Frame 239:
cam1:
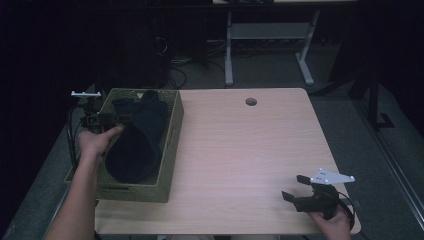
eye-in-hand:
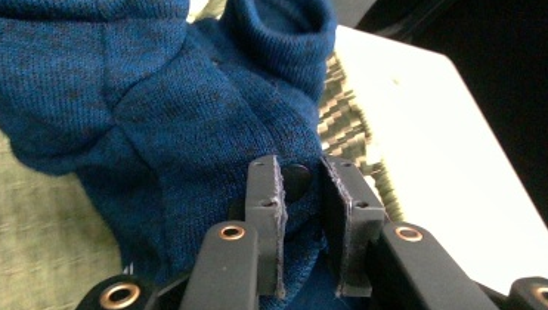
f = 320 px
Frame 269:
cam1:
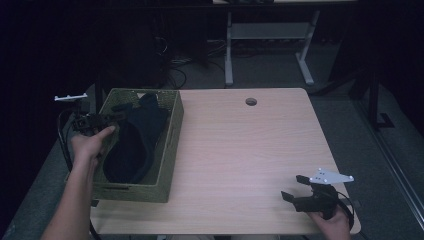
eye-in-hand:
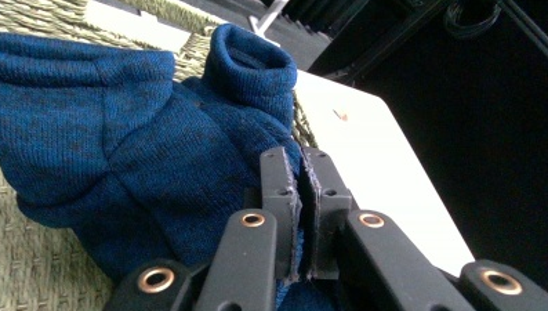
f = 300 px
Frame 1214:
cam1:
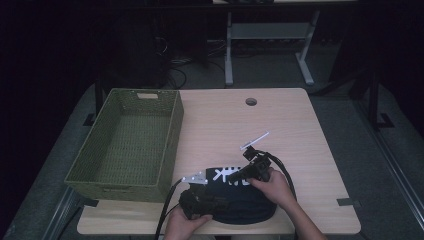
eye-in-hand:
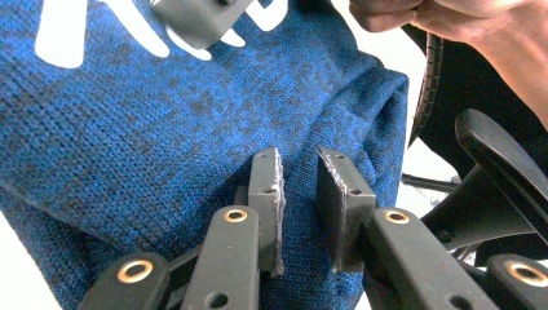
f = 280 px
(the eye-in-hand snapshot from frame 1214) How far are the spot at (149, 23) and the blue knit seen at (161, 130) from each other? 5.2 cm.
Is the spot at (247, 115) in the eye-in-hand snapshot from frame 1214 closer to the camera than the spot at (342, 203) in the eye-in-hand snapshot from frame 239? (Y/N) N.
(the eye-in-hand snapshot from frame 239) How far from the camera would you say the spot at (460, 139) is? 55.6 cm.
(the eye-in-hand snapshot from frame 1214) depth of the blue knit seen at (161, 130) 9.8 cm.
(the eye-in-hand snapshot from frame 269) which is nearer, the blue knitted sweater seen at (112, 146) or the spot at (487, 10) The blue knitted sweater seen at (112, 146).
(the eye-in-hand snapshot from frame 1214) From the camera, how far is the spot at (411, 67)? 33.8 cm.
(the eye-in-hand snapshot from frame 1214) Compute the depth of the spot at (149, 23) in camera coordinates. 11.7 cm.
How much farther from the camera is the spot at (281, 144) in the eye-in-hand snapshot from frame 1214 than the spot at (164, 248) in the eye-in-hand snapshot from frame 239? 3.2 cm.
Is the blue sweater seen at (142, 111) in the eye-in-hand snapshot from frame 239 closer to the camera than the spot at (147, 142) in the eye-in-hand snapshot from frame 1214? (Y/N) N.
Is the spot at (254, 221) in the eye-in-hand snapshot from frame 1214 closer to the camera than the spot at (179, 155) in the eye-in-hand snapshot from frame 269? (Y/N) Y.
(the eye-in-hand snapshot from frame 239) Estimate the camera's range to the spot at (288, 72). 15.3 cm.
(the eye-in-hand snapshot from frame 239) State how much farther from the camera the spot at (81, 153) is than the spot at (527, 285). 6.9 cm.
